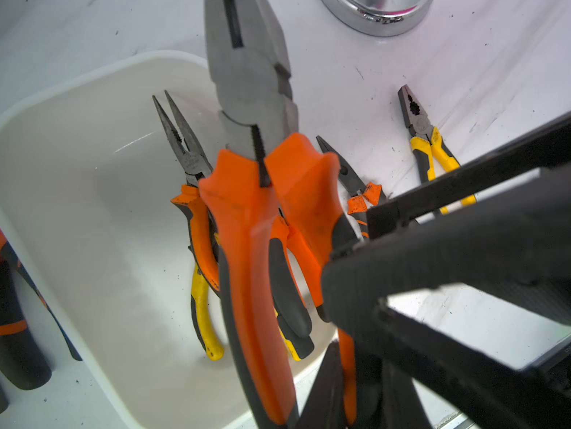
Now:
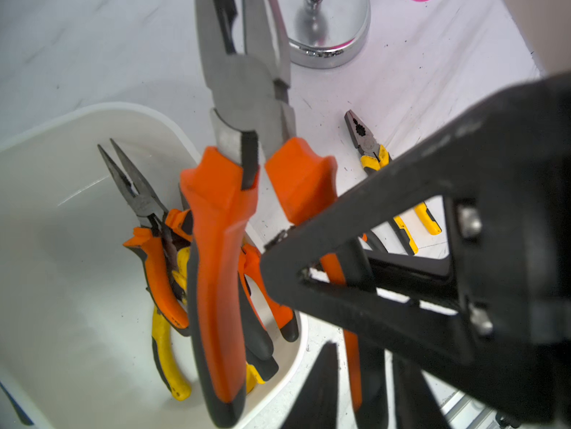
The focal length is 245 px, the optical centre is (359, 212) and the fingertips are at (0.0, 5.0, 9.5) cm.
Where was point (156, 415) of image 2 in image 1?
[189, 370]
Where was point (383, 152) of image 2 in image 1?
[436, 135]
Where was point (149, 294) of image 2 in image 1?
[192, 253]
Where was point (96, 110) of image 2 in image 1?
[153, 57]
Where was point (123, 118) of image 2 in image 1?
[179, 68]
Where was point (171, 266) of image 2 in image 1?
[213, 229]
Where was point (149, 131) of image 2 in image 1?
[201, 86]
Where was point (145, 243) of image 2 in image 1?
[192, 202]
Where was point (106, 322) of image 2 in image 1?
[149, 274]
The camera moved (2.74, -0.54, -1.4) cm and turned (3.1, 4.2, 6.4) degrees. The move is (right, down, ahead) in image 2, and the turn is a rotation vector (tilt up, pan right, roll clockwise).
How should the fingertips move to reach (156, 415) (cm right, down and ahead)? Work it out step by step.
Match in image 1: (189, 370)
Lens distortion: small
Corrected for the turn = (189, 370) rotated by (-3.1, -4.2, -6.4) degrees = (175, 420)
Parallax in x = 175 − 156 = 19 px
Pixels from centre = 175 − 359 = -184 px
Depth = (focal length × move right − pixels from centre × move ahead) ÷ parallax = (245 × 2.74 − (-184) × (-1.4)) ÷ 19 = (671.3 − 257.6) ÷ 19 = 413.7 ÷ 19 = 21.8 cm
Right of the camera ≈ -18.2 cm
Down from the camera ≈ 17.0 cm
Offset = (right, down, depth) − fingertips = (-18.2, 17.0, 21.8) − (0.0, 5.0, 9.5) = (-18.2, 12.0, 12.3) cm
Is that point where the fingertips would close? no
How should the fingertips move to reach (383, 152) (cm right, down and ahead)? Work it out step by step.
Match in image 1: (436, 135)
Lens distortion: small
Corrected for the turn = (436, 135) rotated by (-3.1, -4.2, -6.4) degrees = (408, 144)
Parallax in x = 408 − 383 = 25 px
Pixels from centre = 408 − 359 = 49 px
Depth = (focal length × move right − pixels from centre × move ahead) ÷ parallax = (245 × 2.74 − 49 × (-1.4)) ÷ 25 = (671.3 − (-68.6)) ÷ 25 = 739.9 ÷ 25 = 29.6 cm
Right of the camera ≈ 3.0 cm
Down from the camera ≈ -6.8 cm
Offset = (right, down, depth) − fingertips = (3.0, -6.8, 29.6) − (0.0, 5.0, 9.5) = (3.0, -11.8, 20.1) cm
Is that point where the fingertips would close? no
